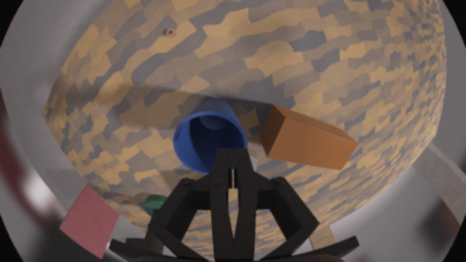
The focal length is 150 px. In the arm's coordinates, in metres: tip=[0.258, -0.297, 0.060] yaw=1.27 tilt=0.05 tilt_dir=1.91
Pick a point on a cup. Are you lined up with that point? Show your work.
Cup: pixel (207, 135)
Where the gripper would land: (229, 109)
Gap right in the image ~ -0.028 m
Gap up in the image ~ -0.029 m
Image right, in the arm's axes = (cos(yaw), sin(yaw)) = (cos(1.27), sin(1.27)) = (0.296, 0.955)
Image up, in the arm's axes = (-sin(yaw), cos(yaw)) = (-0.955, 0.296)
Move = gap right * image right + gap up * image up = -0.028 * (0.296, 0.955) + (-0.029) * (-0.955, 0.296) = (0.019, -0.035) m
Goal = tip + move = (0.258, -0.297) + (0.019, -0.035) = (0.277, -0.332) m
Length of the move = sqrt(0.019**2 + (-0.035)**2) = 0.040 m
Lined up (within 0.02 m)? 0.040 >= 0.02, so no
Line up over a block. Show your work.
Block: pixel (305, 140)
Where the gripper would land: (229, 109)
Gap right in the image ~ 0.090 m
Gap up in the image ~ -0.024 m
Image right, in the arm's axes = (cos(yaw), sin(yaw)) = (cos(1.27), sin(1.27)) = (0.296, 0.955)
Image up, in the arm's axes = (-sin(yaw), cos(yaw)) = (-0.955, 0.296)
Move = gap right * image right + gap up * image up = 0.090 * (0.296, 0.955) + (-0.024) * (-0.955, 0.296) = (0.050, 0.079) m
Goal = tip + move = (0.258, -0.297) + (0.050, 0.079) = (0.308, -0.218) m
Length of the move = sqrt(0.050**2 + 0.079**2) = 0.093 m
Lined up already (within 0.02 m)? 0.093 >= 0.02, so no
